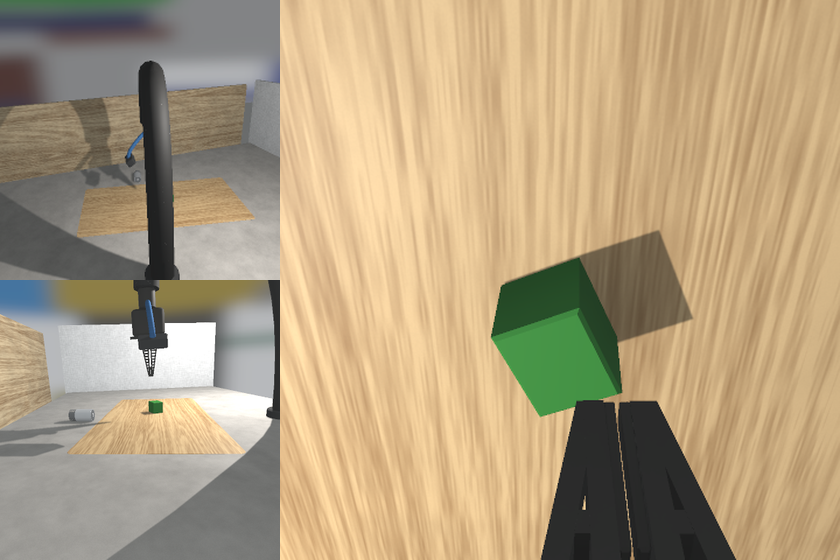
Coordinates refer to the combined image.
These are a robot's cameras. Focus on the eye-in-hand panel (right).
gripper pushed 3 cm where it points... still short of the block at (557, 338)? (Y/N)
Y
